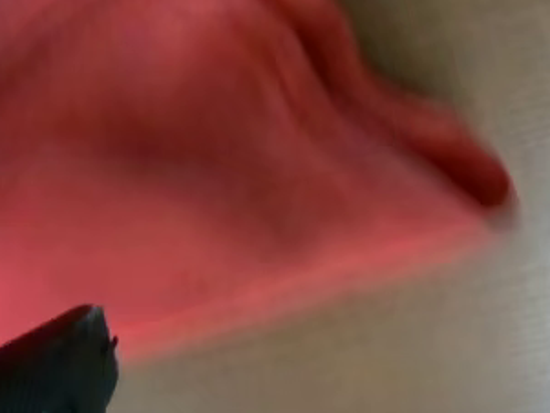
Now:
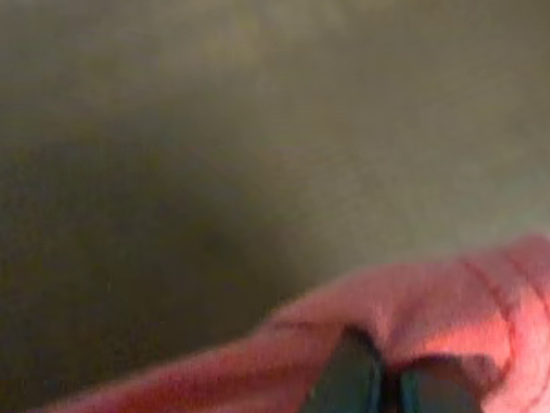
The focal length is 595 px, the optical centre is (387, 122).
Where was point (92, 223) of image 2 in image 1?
out of view
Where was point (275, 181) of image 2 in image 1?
out of view
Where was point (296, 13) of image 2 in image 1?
out of view
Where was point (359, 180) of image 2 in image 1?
out of view
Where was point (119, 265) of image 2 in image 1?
out of view
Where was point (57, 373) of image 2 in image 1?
out of view
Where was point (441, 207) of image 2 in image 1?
out of view
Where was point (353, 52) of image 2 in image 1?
out of view
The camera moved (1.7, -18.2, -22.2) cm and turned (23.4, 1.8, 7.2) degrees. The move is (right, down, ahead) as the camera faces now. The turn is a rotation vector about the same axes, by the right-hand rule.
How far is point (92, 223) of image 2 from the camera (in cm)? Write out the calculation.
In image 1: out of view, so can't triangulate
Depth ~ 40.2 cm
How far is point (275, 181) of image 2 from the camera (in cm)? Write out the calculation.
In image 1: out of view, so can't triangulate
Depth ~ 41.1 cm
